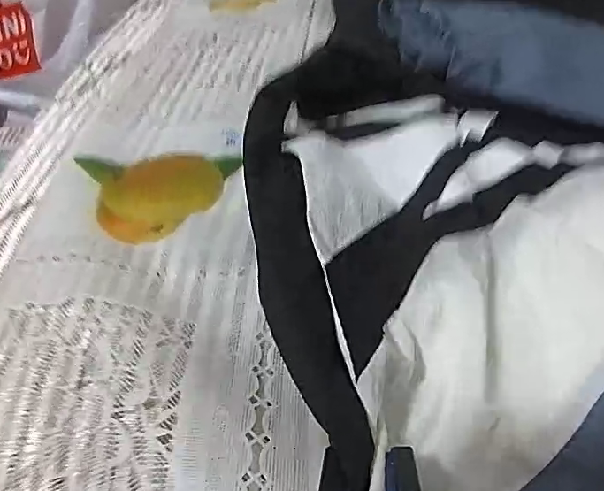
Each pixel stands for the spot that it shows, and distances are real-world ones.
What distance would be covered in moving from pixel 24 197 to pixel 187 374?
0.132 metres

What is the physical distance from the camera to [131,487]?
13.7 cm

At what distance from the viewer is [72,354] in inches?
6.68

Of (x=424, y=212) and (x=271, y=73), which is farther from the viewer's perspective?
(x=271, y=73)

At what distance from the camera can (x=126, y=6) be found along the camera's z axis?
571mm

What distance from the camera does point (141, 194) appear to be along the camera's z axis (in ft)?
0.757

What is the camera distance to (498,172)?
0.225 metres

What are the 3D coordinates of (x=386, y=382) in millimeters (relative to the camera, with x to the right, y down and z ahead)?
(23, 38, 148)

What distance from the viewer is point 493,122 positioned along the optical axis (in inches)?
9.81

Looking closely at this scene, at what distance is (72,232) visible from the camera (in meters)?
0.213

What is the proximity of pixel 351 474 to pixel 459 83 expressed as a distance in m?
0.230

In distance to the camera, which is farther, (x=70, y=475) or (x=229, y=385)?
(x=229, y=385)

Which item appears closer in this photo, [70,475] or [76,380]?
[70,475]

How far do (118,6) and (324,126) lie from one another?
0.443m

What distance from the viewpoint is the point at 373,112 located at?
25.7cm

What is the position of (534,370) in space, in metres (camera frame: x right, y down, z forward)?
(0.072, 0.038, 0.155)

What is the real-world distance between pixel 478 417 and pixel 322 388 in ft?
0.160

